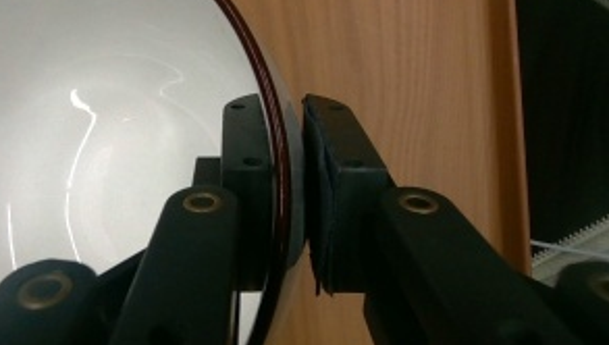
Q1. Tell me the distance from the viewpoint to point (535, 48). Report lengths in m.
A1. 0.219 m.

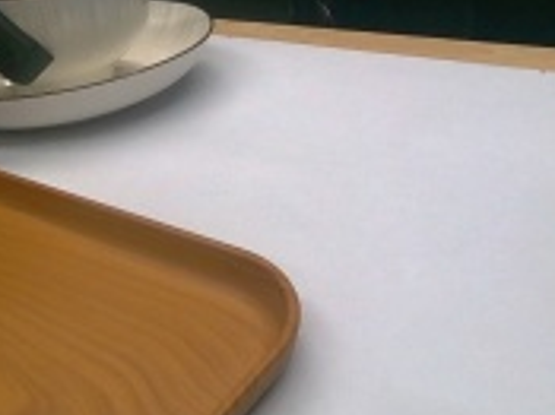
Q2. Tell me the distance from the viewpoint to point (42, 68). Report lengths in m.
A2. 0.327 m.

